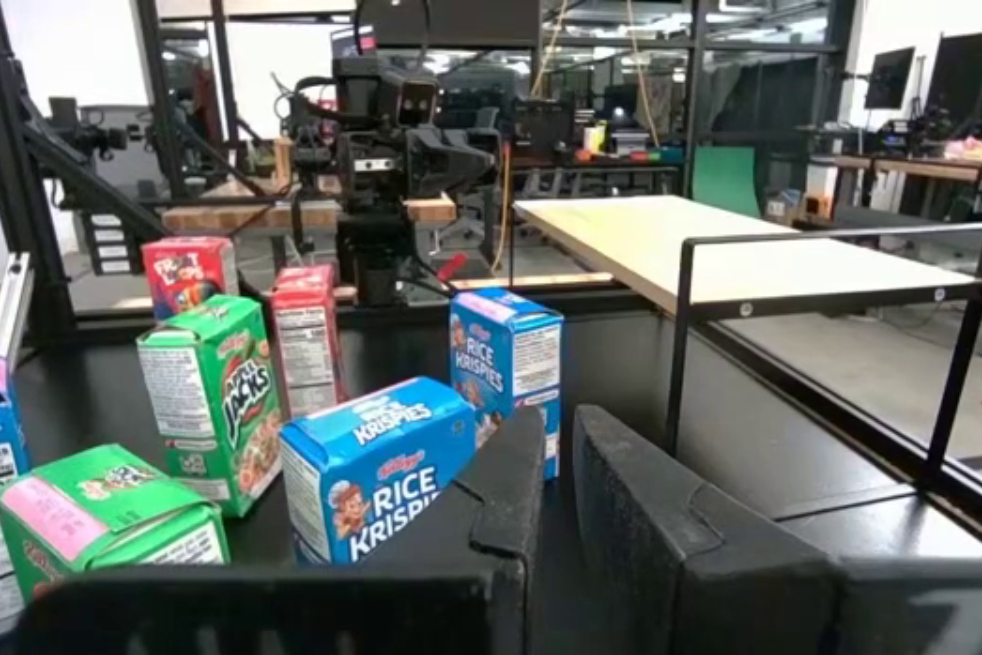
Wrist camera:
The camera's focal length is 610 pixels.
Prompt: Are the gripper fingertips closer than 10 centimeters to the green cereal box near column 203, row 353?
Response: no

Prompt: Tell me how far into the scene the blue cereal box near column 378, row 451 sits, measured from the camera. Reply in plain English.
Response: The blue cereal box near column 378, row 451 lies at roughly 23.4 centimeters from the camera.

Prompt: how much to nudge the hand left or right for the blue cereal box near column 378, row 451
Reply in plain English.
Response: The side offset from the fingertips to the blue cereal box near column 378, row 451 works out to 6.2 centimeters to the left.

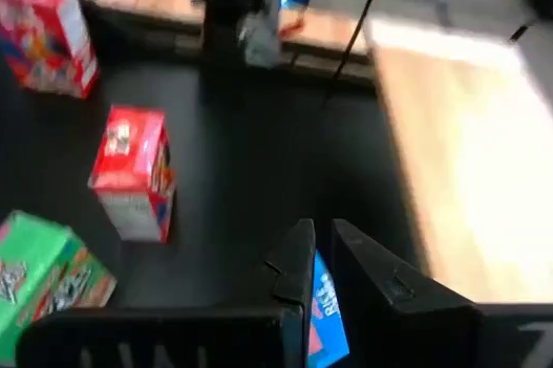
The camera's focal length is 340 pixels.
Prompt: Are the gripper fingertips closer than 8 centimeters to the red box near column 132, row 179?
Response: no

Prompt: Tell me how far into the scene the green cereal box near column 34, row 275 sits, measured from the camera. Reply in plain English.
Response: The green cereal box near column 34, row 275 lies at roughly 19.2 centimeters from the camera.

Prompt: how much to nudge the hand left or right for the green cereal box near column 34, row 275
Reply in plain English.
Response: The side offset from the fingertips to the green cereal box near column 34, row 275 works out to 16.0 centimeters to the left.

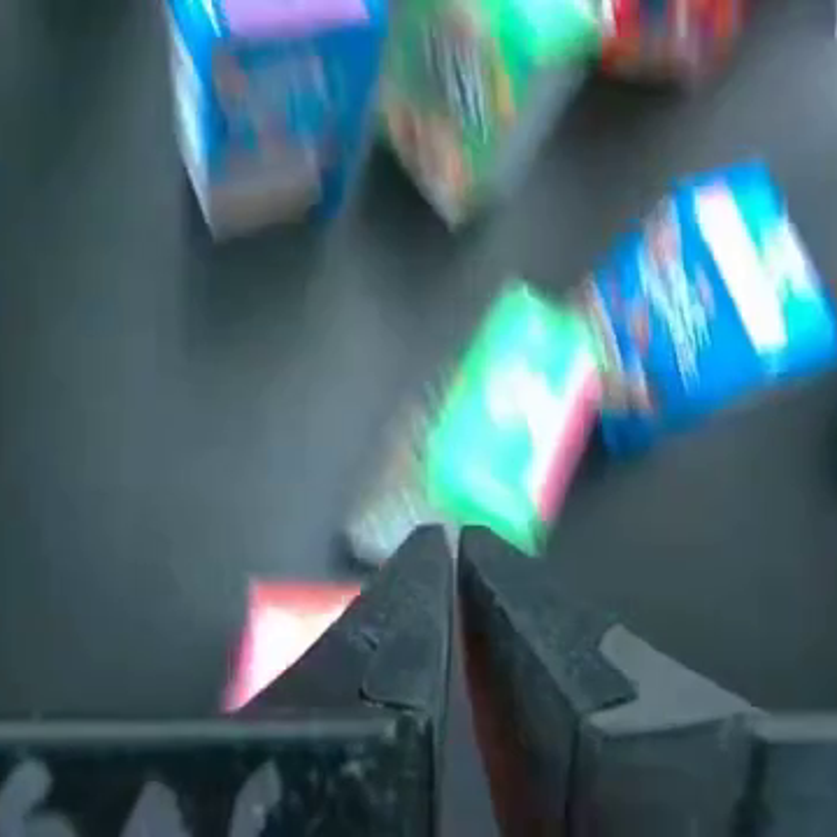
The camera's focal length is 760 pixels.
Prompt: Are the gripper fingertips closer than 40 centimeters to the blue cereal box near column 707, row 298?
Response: yes

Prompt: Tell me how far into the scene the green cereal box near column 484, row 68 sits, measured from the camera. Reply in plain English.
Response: The green cereal box near column 484, row 68 lies at roughly 32.5 centimeters from the camera.

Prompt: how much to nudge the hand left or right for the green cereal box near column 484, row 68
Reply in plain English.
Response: The side offset from the fingertips to the green cereal box near column 484, row 68 works out to 3.2 centimeters to the right.

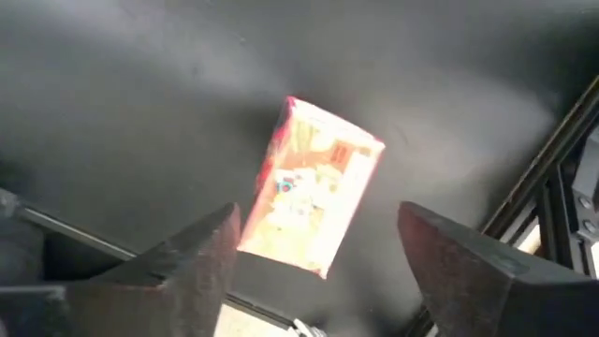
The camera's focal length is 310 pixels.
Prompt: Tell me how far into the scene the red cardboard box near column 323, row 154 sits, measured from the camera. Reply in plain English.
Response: The red cardboard box near column 323, row 154 lies at roughly 12.8 centimeters from the camera.

